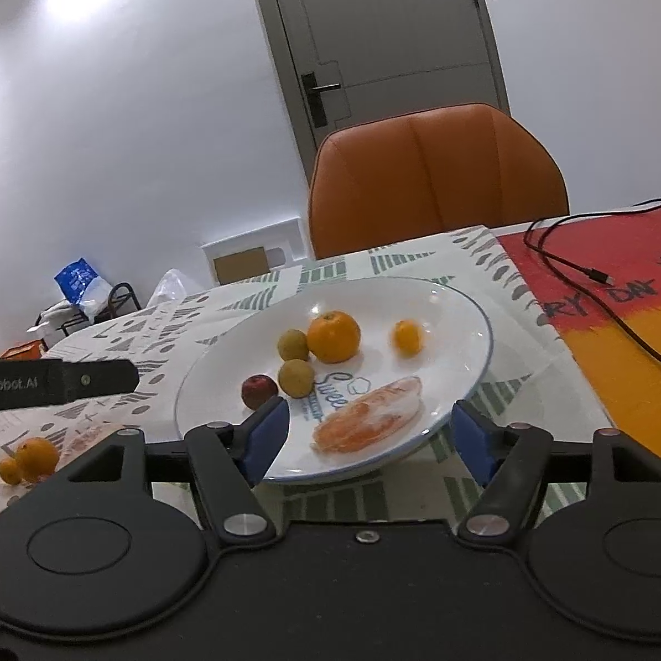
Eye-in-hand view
Operator: If the red fruit @ 259,387 tows the peeled pomelo segment behind it, which way is the pair heading in the image, right or left?
Robot: left
Operator: If the peeled pomelo segment is to end up where the red fruit @ 259,387 is now, must it go left or right in the camera view?
Robot: left
Operator: If you ran np.fliplr on the photo, which side would the white plate @ 455,357 appear on, left or right?
Robot: left
